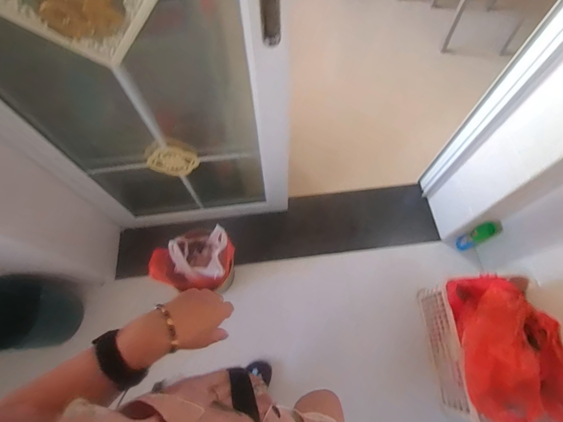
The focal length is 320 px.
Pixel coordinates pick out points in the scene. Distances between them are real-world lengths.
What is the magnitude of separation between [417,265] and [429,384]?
47.6 centimetres

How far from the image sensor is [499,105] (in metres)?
0.973

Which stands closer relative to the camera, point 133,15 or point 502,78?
point 133,15

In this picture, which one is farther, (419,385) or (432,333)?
(419,385)

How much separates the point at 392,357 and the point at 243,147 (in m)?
1.099

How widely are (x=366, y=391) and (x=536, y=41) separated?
4.516 ft

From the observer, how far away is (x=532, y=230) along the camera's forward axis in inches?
43.72

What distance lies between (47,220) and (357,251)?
126.2 cm

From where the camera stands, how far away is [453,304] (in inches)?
41.64

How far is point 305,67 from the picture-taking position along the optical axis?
248.9 centimetres

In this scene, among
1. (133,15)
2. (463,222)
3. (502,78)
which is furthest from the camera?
(463,222)

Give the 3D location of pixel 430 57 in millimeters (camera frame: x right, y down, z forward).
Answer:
(1016, -1045, 2184)

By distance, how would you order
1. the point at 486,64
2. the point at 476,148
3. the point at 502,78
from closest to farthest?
the point at 502,78 → the point at 476,148 → the point at 486,64

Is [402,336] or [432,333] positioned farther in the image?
[402,336]

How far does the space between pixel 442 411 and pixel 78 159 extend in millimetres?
1653

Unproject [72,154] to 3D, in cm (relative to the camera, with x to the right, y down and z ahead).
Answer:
(-73.8, -20.0, 113.3)

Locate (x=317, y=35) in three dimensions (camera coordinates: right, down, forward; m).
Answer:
(0.269, -1.293, 2.359)

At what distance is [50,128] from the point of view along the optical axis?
3.362ft

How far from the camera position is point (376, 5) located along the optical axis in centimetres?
211.1

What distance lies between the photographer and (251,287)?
1375 mm

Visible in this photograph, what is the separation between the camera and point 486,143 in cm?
106.7

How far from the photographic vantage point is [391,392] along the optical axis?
134.9 centimetres

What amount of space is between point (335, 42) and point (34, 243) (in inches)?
86.13
